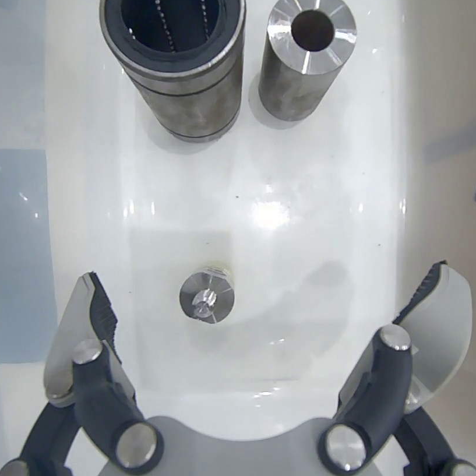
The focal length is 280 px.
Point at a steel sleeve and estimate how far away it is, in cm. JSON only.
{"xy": [306, 57], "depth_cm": 11.3}
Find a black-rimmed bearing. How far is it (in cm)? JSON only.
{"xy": [173, 45], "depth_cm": 13.3}
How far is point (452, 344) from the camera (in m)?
0.079
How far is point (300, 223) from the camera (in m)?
0.172
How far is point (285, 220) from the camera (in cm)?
17.1
